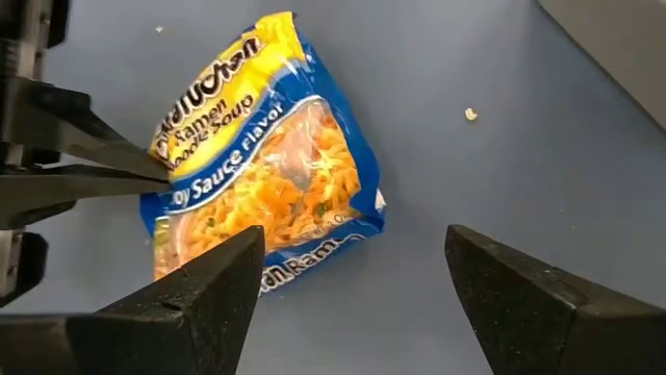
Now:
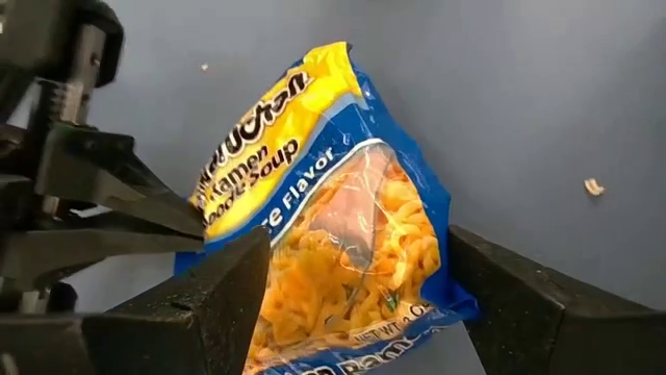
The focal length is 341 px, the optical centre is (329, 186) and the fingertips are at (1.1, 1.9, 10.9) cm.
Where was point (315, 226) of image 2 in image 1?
[268, 162]
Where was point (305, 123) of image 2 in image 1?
[258, 82]
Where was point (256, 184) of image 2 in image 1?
[218, 132]
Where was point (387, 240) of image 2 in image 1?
[321, 169]
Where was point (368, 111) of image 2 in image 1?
[310, 74]
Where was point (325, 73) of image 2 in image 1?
[274, 40]
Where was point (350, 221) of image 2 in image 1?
[295, 158]
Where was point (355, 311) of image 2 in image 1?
[296, 221]
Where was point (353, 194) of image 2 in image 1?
[297, 138]
